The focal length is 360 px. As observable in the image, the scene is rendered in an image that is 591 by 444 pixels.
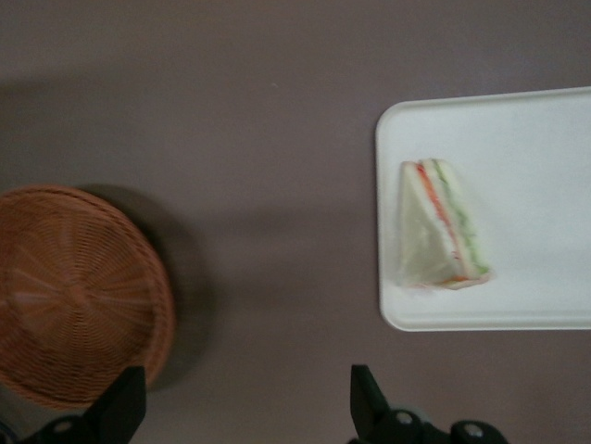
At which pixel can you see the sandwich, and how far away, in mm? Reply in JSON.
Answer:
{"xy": [438, 224], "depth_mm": 411}

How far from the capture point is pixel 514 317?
1.378 feet

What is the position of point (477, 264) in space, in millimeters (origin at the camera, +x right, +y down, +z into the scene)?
(207, 48, 404)

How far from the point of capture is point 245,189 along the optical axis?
43.9 centimetres

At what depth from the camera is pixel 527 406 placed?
0.437 metres

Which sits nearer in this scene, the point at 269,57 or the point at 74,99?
the point at 269,57

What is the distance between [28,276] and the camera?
483 mm

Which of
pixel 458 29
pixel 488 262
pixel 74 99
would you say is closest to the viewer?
pixel 458 29

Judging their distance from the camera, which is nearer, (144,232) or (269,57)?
(269,57)

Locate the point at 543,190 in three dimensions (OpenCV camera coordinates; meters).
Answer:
(0.276, -0.035, 0.396)

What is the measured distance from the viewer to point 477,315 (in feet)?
1.394

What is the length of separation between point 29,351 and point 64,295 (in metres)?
0.096

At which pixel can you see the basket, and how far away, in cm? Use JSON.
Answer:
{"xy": [79, 292], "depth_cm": 47.6}

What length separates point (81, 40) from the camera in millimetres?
436

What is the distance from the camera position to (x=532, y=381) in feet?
1.417

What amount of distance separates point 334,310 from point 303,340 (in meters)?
0.059

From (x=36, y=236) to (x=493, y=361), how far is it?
1.976 ft

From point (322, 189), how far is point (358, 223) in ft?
0.195

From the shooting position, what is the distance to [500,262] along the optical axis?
0.413 m
